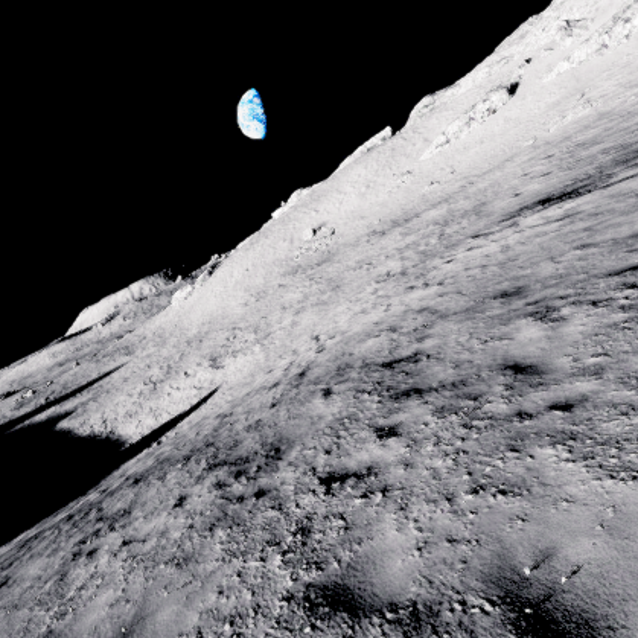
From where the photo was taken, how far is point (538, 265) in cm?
1138

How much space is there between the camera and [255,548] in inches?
211

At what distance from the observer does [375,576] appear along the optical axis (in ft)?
12.9

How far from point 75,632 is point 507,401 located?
5869 mm

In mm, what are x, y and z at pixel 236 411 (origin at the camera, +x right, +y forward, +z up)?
(-2696, 15593, -3064)

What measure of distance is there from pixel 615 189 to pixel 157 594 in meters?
16.7

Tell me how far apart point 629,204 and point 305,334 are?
70.8ft

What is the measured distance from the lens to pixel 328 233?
67.2 metres

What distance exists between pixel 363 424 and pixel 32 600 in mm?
6146

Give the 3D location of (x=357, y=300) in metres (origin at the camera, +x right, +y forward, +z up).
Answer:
(2.27, 29.96, 1.01)

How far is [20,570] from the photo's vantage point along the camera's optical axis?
9.87 m

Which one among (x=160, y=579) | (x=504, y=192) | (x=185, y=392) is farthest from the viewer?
(x=185, y=392)

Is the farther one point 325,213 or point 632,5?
point 325,213

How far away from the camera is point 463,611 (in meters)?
3.21

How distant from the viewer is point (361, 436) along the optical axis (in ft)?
22.8

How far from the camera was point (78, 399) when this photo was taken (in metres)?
70.4

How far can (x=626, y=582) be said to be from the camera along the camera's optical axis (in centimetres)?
289

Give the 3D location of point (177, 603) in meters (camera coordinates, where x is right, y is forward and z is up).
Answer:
(-1.54, 5.00, -3.10)

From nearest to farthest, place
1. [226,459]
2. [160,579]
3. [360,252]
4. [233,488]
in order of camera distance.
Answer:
[160,579] < [233,488] < [226,459] < [360,252]

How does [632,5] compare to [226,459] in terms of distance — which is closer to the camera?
[226,459]

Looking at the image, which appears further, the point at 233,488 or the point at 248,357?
the point at 248,357

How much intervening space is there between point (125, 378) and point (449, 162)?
5031cm

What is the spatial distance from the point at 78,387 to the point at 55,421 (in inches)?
640
